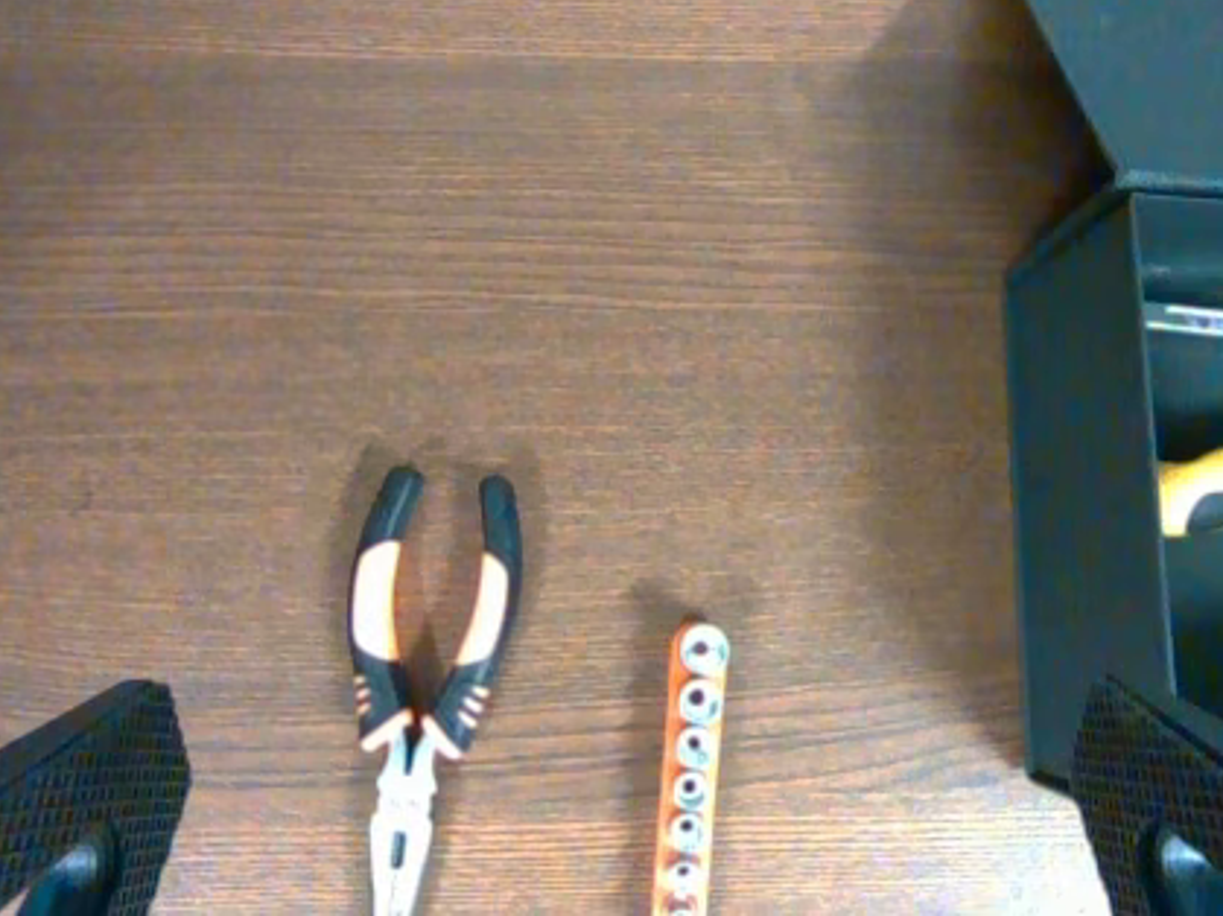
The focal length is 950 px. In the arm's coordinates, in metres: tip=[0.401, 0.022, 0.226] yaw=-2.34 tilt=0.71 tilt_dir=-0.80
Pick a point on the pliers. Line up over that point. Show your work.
Pliers: pixel (430, 736)
Spot straight below the gripper: (612, 661)
Error right in the picture ≈ -0.058 m
Error up in the picture ≈ -0.023 m
Picture right, in the arm's axes = (cos(yaw), sin(yaw)) = (cos(-2.34), sin(-2.34)) = (-0.696, -0.718)
Picture up, in the arm's axes = (-sin(yaw), cos(yaw)) = (0.718, -0.696)
Move = error right × picture right + error up × picture up = -0.058 × (-0.696, -0.718) + (-0.023) × (0.718, -0.696) = (0.024, 0.058) m
Goal = tip + move = (0.401, 0.022) + (0.024, 0.058) = (0.425, 0.080) m
Length of the move = √(0.024² + 0.058²) = 0.063 m
Already lined up (within 0.02 m)? 0.063 ≥ 0.02, so no
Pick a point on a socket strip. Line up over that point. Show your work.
Socket strip: pixel (701, 649)
Spot straight below the gripper: (612, 661)
Error right in the picture ≈ 0.029 m
Error up in the picture ≈ 0.004 m
Picture right, in the arm's axes = (cos(yaw), sin(yaw)) = (cos(-2.34), sin(-2.34)) = (-0.696, -0.718)
Picture up, in the arm's axes = (-sin(yaw), cos(yaw)) = (0.718, -0.696)
Move = error right × picture right + error up × picture up = 0.029 × (-0.696, -0.718) + 0.004 × (0.718, -0.696) = (-0.017, -0.024) m
Goal = tip + move = (0.401, 0.022) + (-0.017, -0.024) = (0.384, -0.002) m
Length of the move = √((-0.017)² + (-0.024)²) = 0.029 m
Already lined up (within 0.02 m)? 0.029 ≥ 0.02, so no
